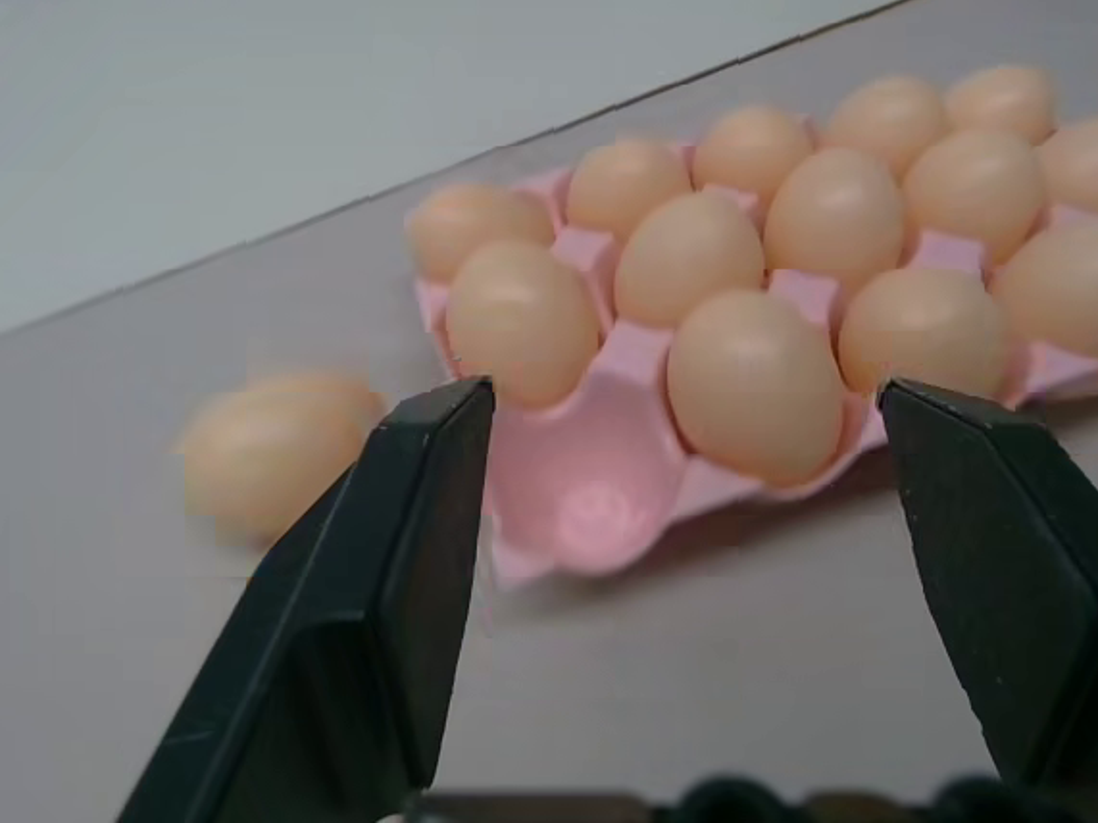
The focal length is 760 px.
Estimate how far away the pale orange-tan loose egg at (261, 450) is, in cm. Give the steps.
Physical span ~ 4.3 cm
Edges: (199, 515), (336, 374)
Span in the image = sqrt((336 - 199)**2 + (515 - 374)**2) = 197 px
Depth = focal length * physical span / span in the image = 760 * 4.3 / 197 = 16.6 cm
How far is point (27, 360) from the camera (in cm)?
22.6
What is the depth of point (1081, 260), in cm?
18.1
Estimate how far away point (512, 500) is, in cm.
16.9
